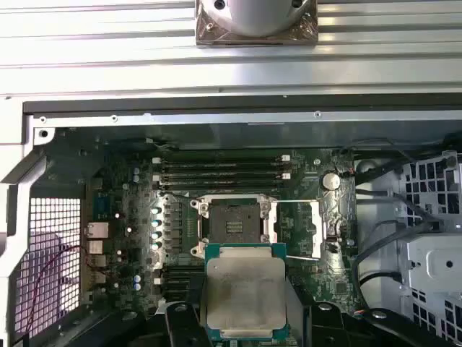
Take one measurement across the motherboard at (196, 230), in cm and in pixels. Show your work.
Actual size ≈ 29.9 cm
Opposite edges: (88, 233), (356, 228)
Size in the image = sqrt((356 - 88)^2 + (233 - 228)^2) = 268 px
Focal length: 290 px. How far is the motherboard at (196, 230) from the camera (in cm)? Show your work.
Distance from the camera = focal length * actual size / size in the image = 290 * 29.9 / 268 = 32.4 cm
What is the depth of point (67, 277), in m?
0.277
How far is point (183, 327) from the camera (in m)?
0.098
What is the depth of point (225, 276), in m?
0.154
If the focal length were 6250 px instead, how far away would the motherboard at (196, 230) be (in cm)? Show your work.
Distance from the camera = focal length * actual size / size in the image = 6250 * 29.9 / 268 = 697.3 cm
